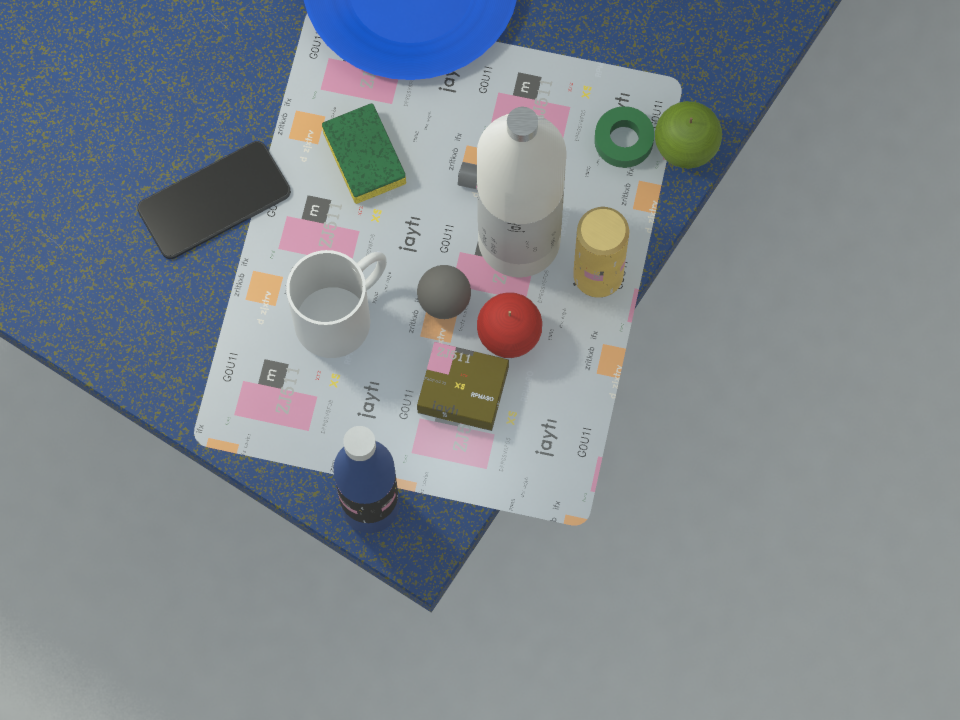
### Before the grasp: does the ball fit within a 0.08 m grip aperture? Answer yes or no.
yes

### Compute the norm of the vector from the ball seen at (444, 292) to the can seen at (600, 251).
0.18 m

### Planning a pinch grasp: is the can narrower than the 0.1 m finger gap? Answer yes or no.
yes

### What's the depth of the can in this frame?
2.60 m

### How far into the scene is the bottle seen at (366, 482), counting from the camera?
2.49 m

